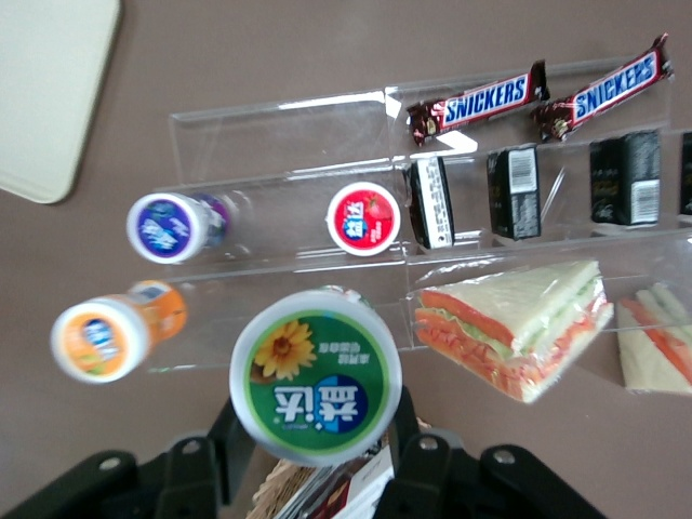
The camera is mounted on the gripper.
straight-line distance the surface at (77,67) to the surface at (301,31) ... 25.6 cm
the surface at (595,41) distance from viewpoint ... 43.8 cm
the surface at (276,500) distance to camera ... 48.8 cm
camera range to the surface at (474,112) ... 41.1 cm
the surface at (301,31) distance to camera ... 45.0 cm
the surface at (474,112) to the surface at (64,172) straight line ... 46.2 cm
